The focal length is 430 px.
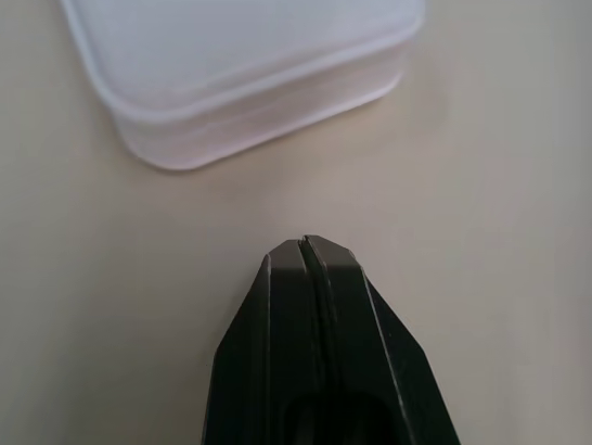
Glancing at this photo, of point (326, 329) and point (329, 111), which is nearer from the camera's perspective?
point (326, 329)

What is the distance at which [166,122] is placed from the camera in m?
0.09

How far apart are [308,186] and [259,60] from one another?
34 millimetres

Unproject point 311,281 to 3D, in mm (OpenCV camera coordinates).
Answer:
(3, 10, 72)

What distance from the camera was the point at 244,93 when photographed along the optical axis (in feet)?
0.29

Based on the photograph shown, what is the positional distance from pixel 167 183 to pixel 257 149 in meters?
0.03

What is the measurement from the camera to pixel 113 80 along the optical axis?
0.09m

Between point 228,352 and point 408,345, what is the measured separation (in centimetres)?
2.6

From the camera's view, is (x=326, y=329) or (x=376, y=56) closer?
(x=326, y=329)

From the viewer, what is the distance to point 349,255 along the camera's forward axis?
80 mm

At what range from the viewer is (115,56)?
9.0cm

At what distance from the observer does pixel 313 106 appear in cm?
10.5

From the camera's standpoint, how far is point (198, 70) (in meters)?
0.09

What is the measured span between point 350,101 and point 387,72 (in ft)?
0.04

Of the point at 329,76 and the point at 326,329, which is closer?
the point at 326,329

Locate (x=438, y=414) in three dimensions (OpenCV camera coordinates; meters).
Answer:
(0.019, 0.025, 0.058)

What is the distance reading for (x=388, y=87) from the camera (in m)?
0.12

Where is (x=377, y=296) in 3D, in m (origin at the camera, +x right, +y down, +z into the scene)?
(0.013, 0.012, 0.071)

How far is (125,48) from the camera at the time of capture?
0.09 m

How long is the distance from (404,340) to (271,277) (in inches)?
0.92
